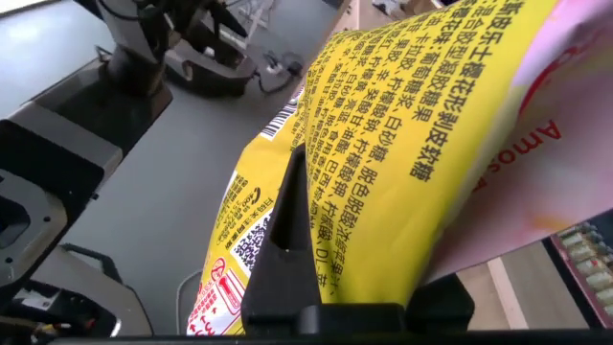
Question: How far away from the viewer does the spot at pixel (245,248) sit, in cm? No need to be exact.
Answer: 12

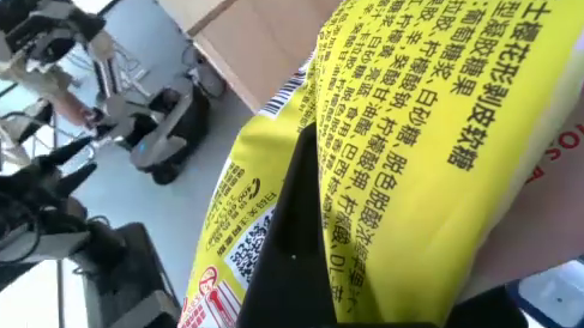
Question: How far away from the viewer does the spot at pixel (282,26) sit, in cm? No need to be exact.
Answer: 87

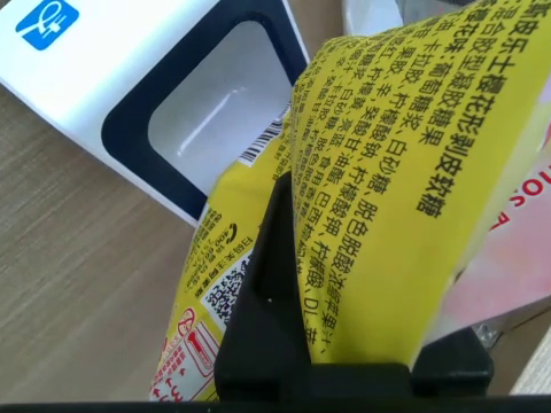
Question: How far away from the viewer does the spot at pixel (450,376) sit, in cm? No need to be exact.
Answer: 6

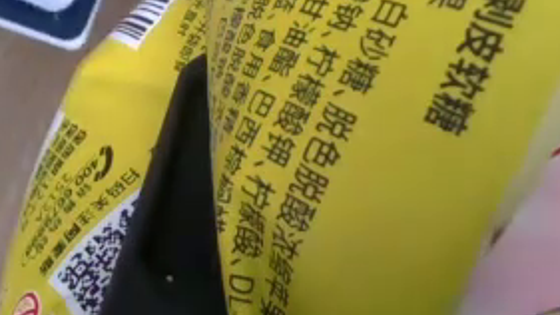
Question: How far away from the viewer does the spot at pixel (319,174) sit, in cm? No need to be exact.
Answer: 7

